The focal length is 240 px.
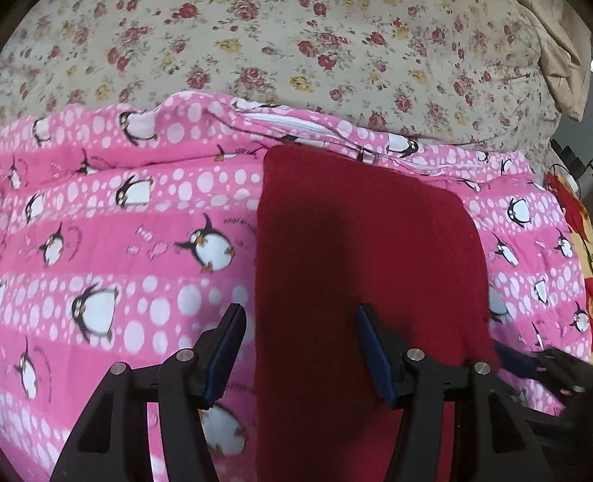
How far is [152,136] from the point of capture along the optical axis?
206 mm

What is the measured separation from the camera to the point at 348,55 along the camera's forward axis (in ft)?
0.765

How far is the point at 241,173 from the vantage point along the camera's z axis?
0.244m

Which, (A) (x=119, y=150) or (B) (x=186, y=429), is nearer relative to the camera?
(B) (x=186, y=429)

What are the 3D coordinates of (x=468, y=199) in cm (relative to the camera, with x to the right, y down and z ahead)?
(26.1, -6.5, 29.2)

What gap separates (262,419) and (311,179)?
5.95 inches

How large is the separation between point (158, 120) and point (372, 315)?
25.4 centimetres

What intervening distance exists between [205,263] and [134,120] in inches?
6.86

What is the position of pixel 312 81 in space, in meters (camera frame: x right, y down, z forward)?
(0.018, -0.186, 0.235)

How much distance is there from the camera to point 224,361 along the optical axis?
3.20 inches

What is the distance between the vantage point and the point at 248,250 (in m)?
0.196

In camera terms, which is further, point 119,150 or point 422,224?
point 119,150

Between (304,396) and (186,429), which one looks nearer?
(186,429)

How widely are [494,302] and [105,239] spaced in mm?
407

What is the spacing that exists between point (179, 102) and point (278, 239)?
0.602 feet

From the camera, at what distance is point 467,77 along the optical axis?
0.264 m

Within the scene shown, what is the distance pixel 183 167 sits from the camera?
0.239 m

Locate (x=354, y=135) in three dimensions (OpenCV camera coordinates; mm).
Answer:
(67, -122, 253)

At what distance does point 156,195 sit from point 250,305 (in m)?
0.165

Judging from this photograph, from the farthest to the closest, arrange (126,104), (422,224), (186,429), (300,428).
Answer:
(126,104), (422,224), (300,428), (186,429)

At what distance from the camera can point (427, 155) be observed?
0.277 meters

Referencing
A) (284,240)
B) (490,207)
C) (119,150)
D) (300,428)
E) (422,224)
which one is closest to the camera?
(300,428)

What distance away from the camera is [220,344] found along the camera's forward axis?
3.30 inches
